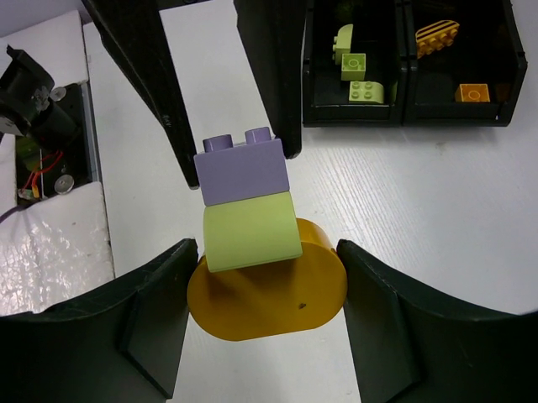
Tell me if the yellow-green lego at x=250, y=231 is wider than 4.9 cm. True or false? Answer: false
